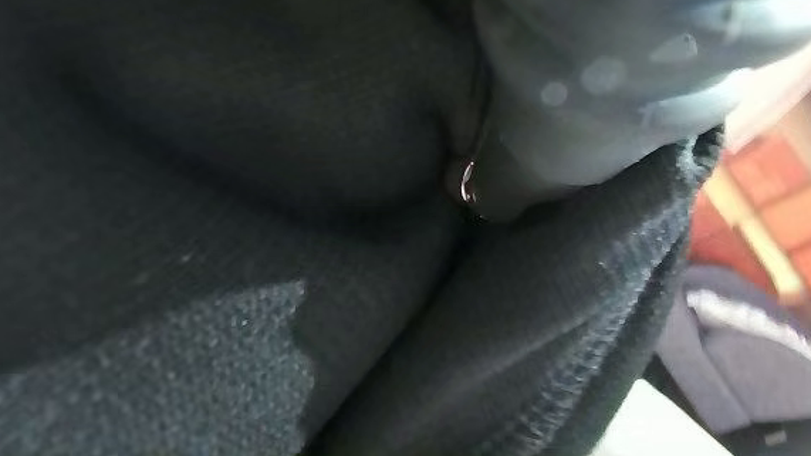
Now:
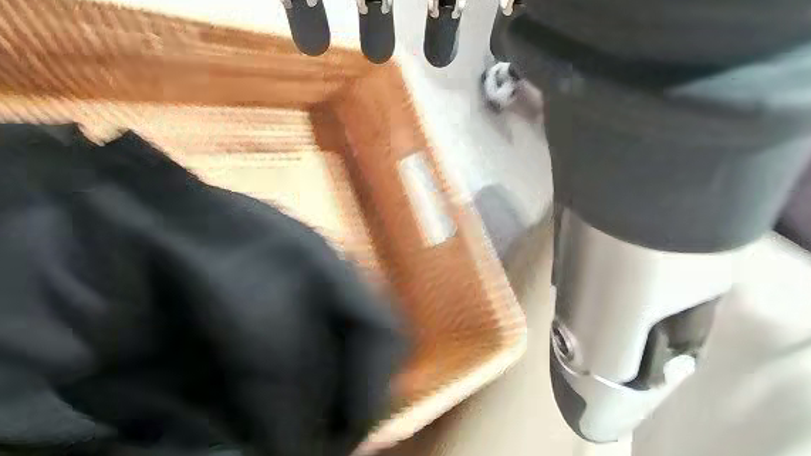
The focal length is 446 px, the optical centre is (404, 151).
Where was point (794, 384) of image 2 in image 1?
out of view
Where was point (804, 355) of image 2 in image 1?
out of view
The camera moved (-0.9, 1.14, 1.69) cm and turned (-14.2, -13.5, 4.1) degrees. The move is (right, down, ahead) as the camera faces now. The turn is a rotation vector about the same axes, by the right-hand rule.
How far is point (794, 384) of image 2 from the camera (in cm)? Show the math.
Same point in image 1: out of view, so can't triangulate
Estimated depth ≈ 34.9 cm
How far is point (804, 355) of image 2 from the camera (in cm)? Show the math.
Same point in image 1: out of view, so can't triangulate
Estimated depth ≈ 37.4 cm
